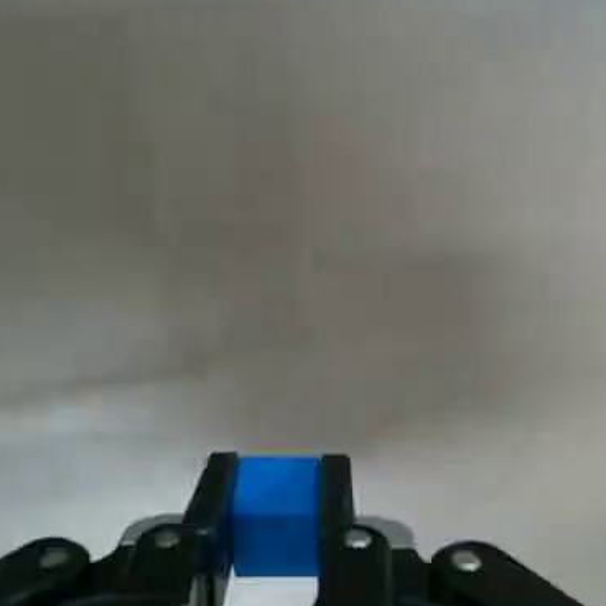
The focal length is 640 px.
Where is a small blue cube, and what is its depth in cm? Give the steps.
Pixel: (277, 488)
Endpoints: (275, 458), (275, 575)
Size in pixels = 575 - 458 = 117 px
Real size ≈ 2.5 cm
Distance from the camera = focal length × real size / size in pixels = 640 × 2.5 / 117 = 13.7 cm
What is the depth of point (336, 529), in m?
0.114
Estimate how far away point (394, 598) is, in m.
0.091
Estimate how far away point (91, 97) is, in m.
0.181
